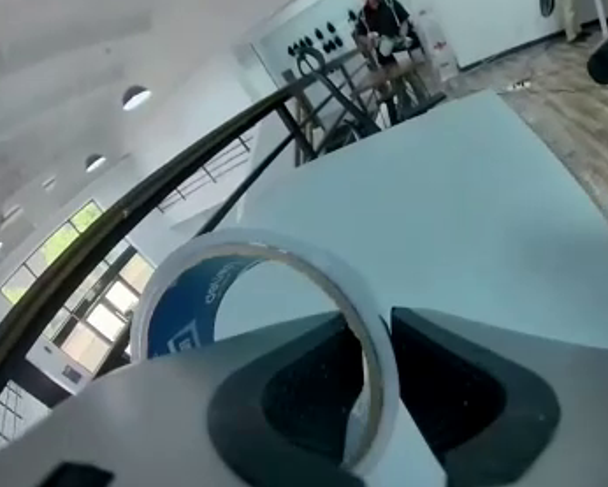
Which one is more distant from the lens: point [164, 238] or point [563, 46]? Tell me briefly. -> Point [164, 238], by depth.
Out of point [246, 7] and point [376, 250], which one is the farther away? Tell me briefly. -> Probably point [246, 7].
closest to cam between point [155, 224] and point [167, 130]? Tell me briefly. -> It looks like point [167, 130] is nearer.
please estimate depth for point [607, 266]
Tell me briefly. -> It's 0.15 m away.
